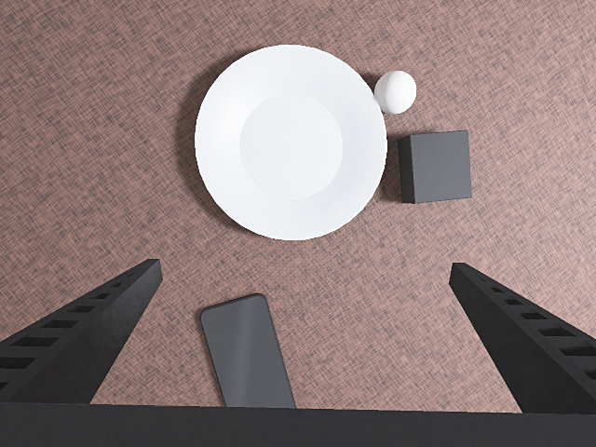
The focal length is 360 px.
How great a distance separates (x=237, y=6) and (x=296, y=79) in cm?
9.6

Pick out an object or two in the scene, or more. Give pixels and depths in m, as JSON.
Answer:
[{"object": "phone", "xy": [247, 353], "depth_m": 0.386}, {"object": "box", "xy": [434, 167], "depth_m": 0.370}, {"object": "ball", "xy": [395, 92], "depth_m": 0.353}, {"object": "plate", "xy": [291, 142], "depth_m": 0.380}]

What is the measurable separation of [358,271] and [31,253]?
1.121 feet

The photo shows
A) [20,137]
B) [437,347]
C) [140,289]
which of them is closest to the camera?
[140,289]

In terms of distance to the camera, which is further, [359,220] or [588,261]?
[588,261]

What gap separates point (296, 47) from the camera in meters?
0.355

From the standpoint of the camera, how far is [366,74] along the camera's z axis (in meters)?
0.389

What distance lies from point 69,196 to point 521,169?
500 millimetres

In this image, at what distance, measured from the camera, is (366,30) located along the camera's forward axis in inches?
15.19

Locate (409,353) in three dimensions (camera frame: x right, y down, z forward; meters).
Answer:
(0.130, 0.152, 0.417)

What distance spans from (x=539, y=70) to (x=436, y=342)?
13.33 inches

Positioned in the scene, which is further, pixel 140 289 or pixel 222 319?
pixel 222 319

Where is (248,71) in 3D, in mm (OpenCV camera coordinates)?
(-50, -152, 356)

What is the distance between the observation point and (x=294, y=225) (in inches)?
14.70

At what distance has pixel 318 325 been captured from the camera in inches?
15.81

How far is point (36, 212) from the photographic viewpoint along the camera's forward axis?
359mm

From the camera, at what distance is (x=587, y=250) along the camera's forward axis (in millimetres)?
436

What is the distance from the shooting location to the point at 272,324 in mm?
387
